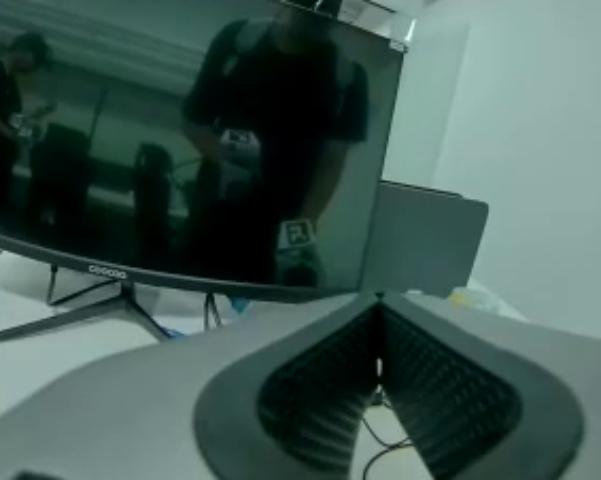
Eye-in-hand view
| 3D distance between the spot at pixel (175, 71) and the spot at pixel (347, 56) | 8.1 inches |
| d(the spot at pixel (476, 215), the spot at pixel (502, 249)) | 46.9 inches |
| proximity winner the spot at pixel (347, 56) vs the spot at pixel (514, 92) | the spot at pixel (347, 56) |
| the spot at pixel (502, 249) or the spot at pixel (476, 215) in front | the spot at pixel (476, 215) |
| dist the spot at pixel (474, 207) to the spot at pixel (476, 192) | 53.1 inches |
